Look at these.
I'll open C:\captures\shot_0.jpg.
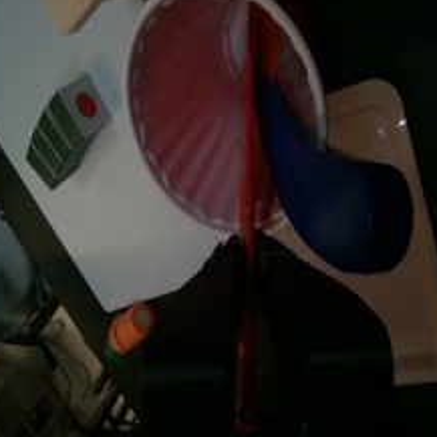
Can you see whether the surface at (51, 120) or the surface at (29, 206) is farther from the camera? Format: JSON {"value": "surface at (29, 206)"}
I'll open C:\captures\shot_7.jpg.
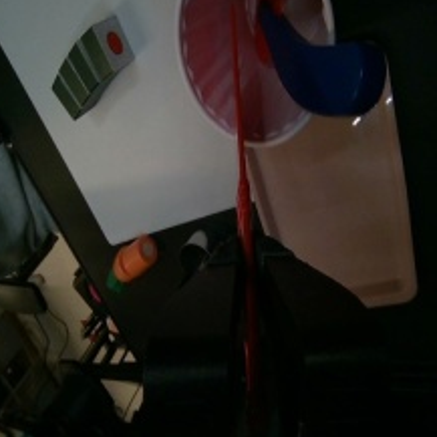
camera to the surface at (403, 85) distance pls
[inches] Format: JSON {"value_in": 10.3}
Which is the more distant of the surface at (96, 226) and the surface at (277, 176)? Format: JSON {"value": "surface at (96, 226)"}
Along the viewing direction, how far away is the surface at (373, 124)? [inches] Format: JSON {"value_in": 11.1}
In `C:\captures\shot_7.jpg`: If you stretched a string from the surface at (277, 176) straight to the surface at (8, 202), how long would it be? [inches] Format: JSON {"value_in": 28.5}
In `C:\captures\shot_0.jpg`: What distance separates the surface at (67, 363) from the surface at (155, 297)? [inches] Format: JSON {"value_in": 96.3}
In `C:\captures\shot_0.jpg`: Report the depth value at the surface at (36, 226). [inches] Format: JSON {"value_in": 18.1}
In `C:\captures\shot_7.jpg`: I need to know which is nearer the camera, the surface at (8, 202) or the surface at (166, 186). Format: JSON {"value": "surface at (166, 186)"}
